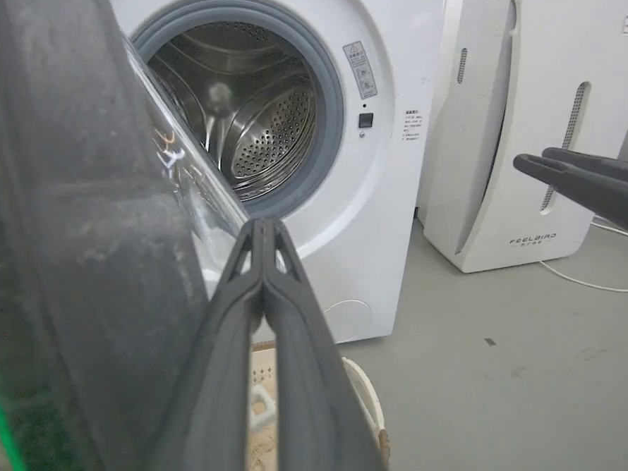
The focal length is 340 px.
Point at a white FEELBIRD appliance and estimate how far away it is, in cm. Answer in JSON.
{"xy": [560, 18], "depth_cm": 63.0}
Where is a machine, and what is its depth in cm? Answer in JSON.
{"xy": [310, 156], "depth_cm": 56.0}
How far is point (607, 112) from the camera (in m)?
0.73
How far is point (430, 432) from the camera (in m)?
0.57
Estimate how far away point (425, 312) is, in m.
0.81
